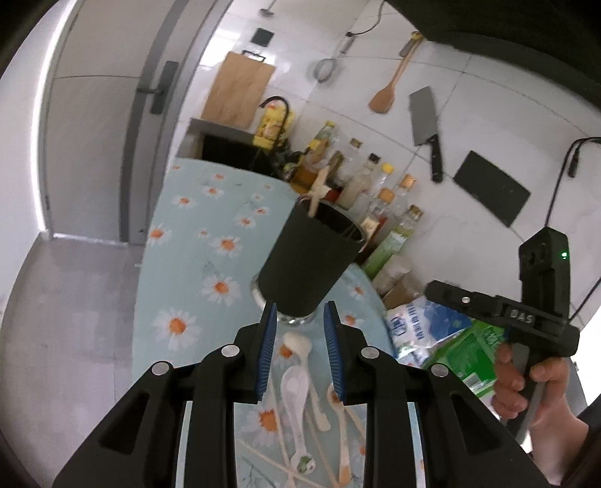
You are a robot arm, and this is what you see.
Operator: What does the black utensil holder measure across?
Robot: 9.9 centimetres or so.
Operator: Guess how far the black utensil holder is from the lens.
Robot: That's 28.2 centimetres.
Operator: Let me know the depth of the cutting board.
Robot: Estimated at 88.9 centimetres.
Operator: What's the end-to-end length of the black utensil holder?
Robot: Around 17.7 centimetres, longest side.
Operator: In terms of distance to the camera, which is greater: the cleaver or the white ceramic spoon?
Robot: The cleaver, I'd say.
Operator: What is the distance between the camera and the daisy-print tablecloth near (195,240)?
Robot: It's 38.5 centimetres away.
